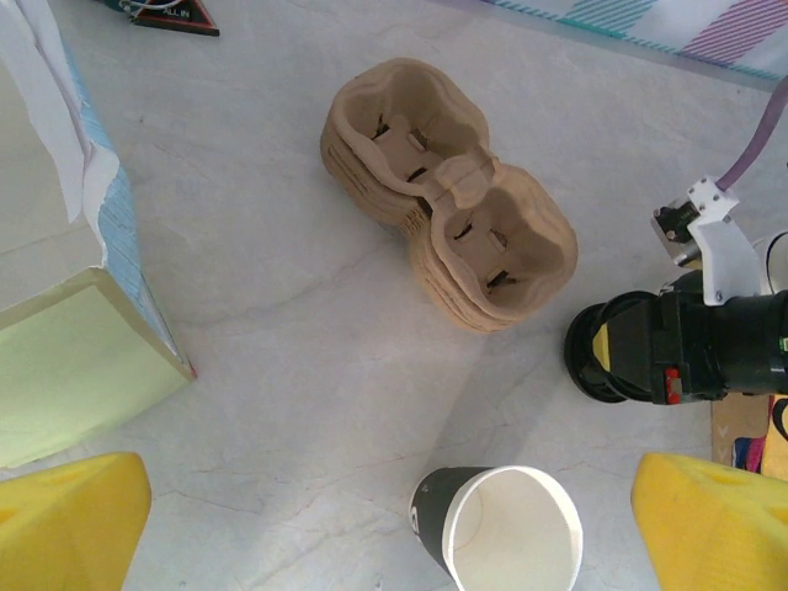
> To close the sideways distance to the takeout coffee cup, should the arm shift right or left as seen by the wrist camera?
right
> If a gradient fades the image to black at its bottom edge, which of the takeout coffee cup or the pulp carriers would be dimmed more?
the takeout coffee cup
